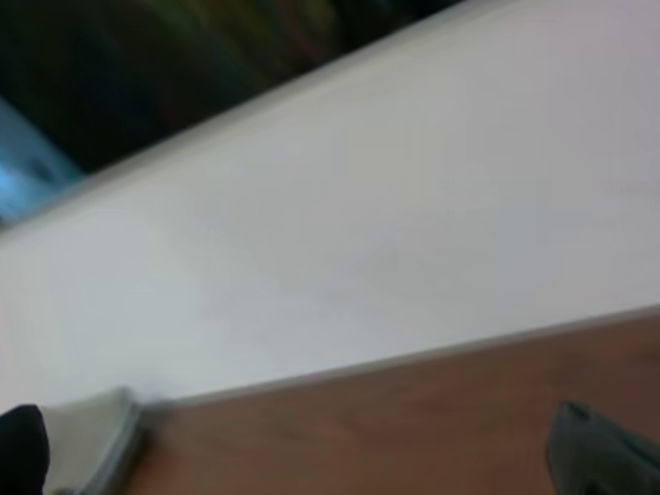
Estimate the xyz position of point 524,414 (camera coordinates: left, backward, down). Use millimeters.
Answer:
(-192, -515, 166)

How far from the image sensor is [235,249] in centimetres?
68.0

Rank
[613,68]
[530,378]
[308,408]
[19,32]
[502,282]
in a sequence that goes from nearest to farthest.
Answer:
[613,68] → [530,378] → [502,282] → [308,408] → [19,32]

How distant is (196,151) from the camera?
0.640 m

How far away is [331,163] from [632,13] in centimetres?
31.7

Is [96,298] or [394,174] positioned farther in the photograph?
[96,298]

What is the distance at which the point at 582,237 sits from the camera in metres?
0.562

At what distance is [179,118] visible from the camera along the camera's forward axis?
27.89 inches

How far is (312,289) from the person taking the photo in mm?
673

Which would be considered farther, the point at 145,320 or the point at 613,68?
the point at 145,320

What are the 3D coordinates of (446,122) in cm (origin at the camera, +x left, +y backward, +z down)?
(-12.2, -55.2, -13.2)

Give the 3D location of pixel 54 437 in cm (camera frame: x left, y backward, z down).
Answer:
(45.0, -78.9, 31.1)

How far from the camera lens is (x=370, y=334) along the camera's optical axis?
2.221 ft

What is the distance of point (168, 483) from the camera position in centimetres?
64.6

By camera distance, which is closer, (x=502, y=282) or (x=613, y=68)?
(x=613, y=68)

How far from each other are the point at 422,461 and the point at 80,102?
67.6cm

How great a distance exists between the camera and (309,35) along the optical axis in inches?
24.68

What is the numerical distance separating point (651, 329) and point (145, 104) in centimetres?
68.9

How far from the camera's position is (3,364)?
35.79 inches

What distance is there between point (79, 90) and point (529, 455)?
74.5 cm

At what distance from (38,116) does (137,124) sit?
0.177 m

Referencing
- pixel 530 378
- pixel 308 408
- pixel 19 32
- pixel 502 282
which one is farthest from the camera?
pixel 19 32

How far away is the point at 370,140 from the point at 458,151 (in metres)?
0.096
